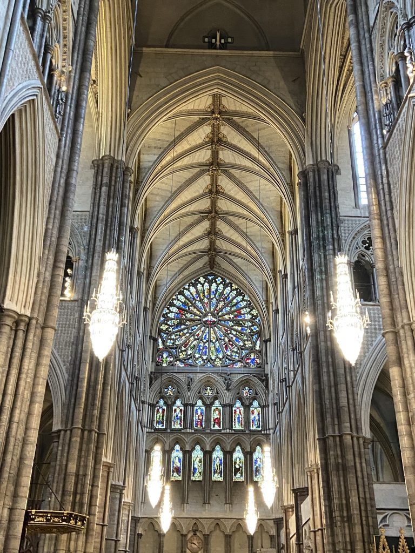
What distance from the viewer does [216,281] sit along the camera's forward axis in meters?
35.2

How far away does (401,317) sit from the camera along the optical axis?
10672mm

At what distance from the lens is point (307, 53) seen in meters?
21.3

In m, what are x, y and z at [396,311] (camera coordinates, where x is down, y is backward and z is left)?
(0.62, -10.84, -3.35)

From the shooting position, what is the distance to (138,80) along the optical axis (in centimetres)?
2181

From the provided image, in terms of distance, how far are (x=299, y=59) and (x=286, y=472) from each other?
54.9 ft

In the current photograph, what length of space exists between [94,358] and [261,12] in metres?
14.3

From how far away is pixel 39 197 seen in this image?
10617 mm

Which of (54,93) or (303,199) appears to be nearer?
(54,93)

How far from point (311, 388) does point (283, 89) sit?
10610 millimetres

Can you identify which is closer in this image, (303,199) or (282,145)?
(303,199)

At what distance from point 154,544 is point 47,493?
12.0 meters

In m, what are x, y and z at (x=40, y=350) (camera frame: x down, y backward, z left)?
(1.22, -10.11, 2.76)

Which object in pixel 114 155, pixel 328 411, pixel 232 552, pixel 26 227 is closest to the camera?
pixel 26 227

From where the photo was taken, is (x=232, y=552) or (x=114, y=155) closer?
(x=114, y=155)

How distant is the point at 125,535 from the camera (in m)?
25.0

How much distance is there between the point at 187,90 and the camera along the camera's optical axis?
21.9 m

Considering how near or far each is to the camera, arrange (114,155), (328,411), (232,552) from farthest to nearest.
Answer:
(232,552)
(114,155)
(328,411)

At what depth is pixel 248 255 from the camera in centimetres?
3234

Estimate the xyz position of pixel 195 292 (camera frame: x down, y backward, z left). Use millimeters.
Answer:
(943, -34938, 665)

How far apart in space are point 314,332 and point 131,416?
35.5ft

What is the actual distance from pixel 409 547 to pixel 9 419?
1047 cm

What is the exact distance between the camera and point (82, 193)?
19.2m
